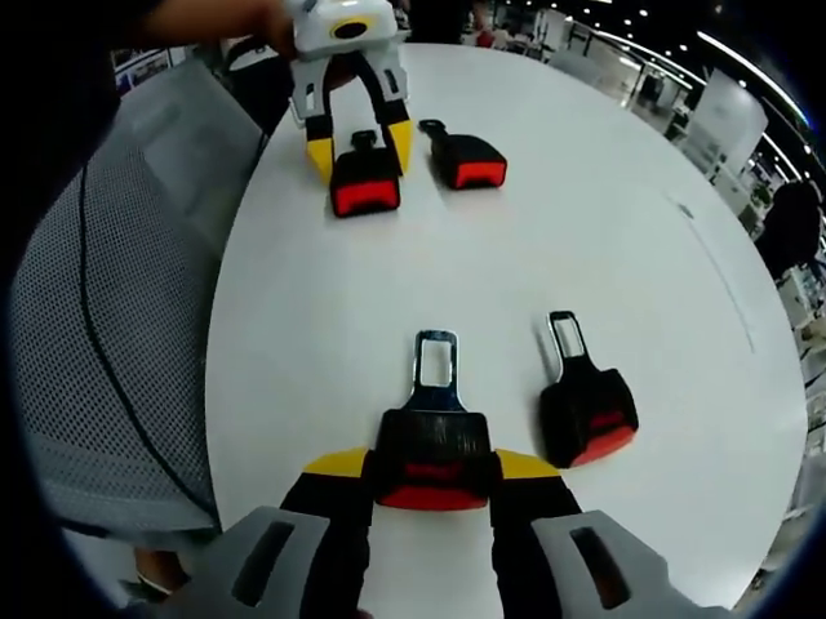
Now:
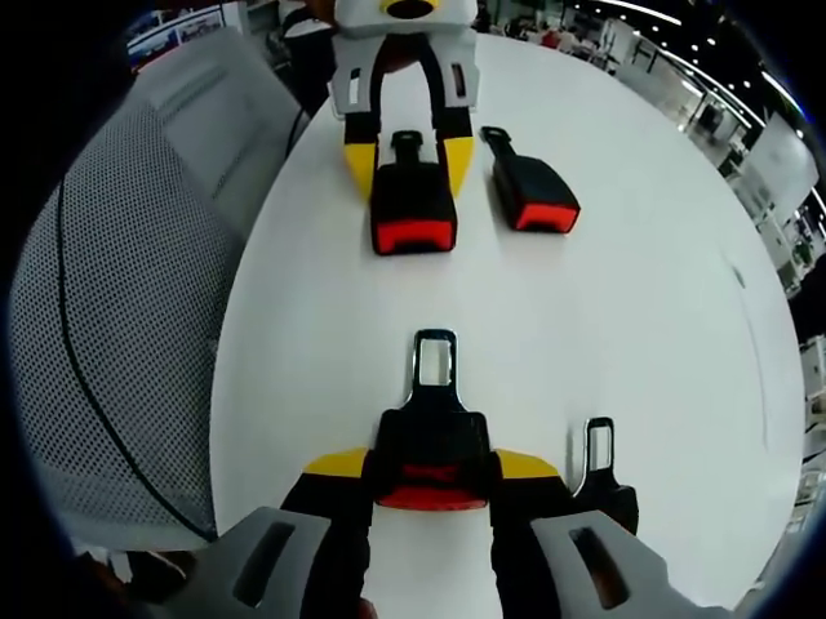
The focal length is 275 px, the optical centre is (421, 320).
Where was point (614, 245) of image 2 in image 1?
[548, 193]
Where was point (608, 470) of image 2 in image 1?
[584, 356]
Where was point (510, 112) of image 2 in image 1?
[446, 107]
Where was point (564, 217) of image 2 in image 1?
[494, 170]
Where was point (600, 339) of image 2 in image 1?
[546, 261]
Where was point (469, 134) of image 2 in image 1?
[406, 119]
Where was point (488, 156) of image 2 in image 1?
[426, 141]
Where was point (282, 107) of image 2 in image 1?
[246, 129]
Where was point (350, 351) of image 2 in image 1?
[324, 294]
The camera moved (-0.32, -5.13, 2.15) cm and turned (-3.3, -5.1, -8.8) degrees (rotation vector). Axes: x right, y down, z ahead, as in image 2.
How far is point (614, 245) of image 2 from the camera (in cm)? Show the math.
Match in image 1: (548, 193)
Lens distortion: too large to triangulate
Depth by eye ~ 18.8 cm
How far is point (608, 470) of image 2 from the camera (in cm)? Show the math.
Match in image 1: (584, 356)
Lens distortion: too large to triangulate
Depth by eye ~ 10.8 cm
